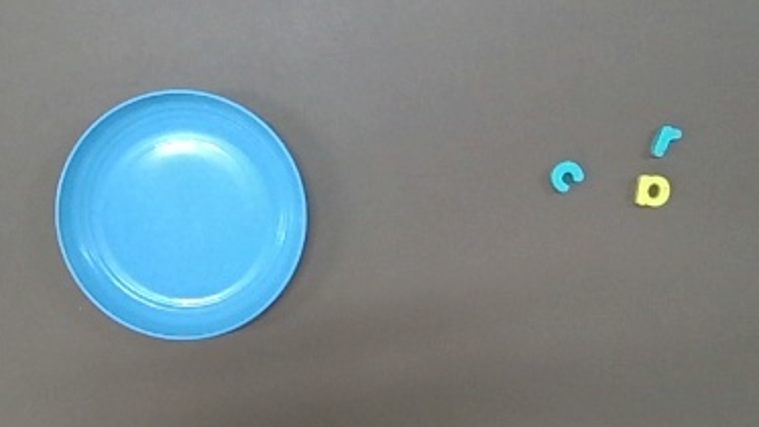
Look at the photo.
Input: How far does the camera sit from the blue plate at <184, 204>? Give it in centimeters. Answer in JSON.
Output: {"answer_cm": 63.6}
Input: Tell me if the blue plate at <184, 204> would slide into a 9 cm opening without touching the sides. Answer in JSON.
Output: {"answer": false}
